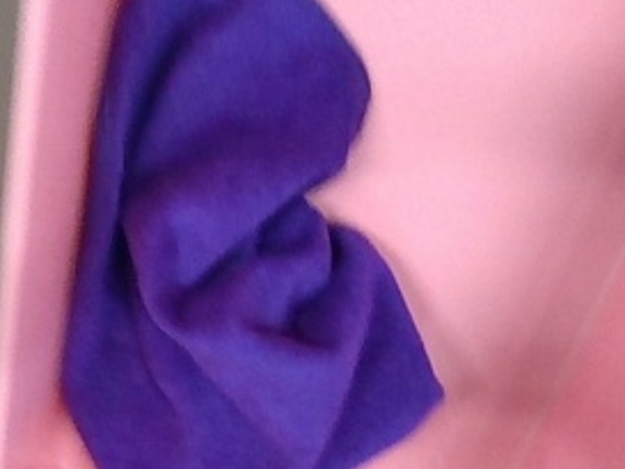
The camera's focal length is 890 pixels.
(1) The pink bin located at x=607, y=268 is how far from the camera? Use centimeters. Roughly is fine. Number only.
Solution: 39
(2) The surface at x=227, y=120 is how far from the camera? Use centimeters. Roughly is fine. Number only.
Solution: 35
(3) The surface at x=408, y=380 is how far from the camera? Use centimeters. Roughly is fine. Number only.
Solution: 38
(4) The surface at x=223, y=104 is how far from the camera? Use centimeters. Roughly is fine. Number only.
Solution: 35
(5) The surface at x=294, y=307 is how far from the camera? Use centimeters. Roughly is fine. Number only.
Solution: 36
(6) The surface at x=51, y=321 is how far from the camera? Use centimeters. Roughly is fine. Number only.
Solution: 35
